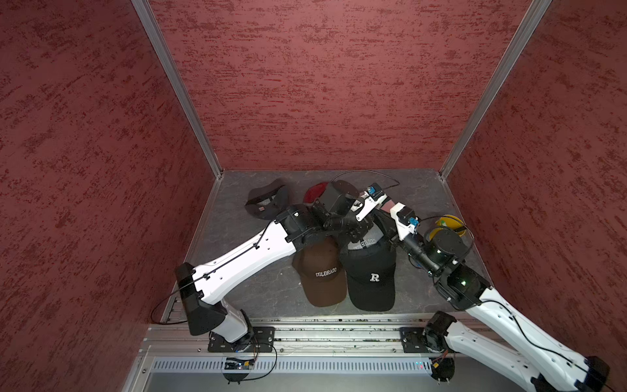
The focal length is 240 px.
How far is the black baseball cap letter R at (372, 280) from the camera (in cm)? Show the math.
Actual size: about 18.0 cm
Edge pixels: (348, 280), (396, 280)
Apparent size = 396 - 348 = 48 px
Depth = focal length * actual size / apparent size = 240 * 18.0 / 48 = 90.0 cm
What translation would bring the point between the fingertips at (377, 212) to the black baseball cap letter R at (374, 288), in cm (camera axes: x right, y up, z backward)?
3.6, -29.0, -19.1
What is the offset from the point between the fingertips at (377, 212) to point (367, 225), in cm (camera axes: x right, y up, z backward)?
-4.5, -2.4, 9.7
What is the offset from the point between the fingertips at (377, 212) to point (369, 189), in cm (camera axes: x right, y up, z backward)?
-4.7, 6.1, 12.7
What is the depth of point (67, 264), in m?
0.524
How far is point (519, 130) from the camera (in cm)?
80.5
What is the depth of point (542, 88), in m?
0.721
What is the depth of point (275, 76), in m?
0.882
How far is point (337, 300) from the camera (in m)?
0.831
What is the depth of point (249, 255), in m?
0.429
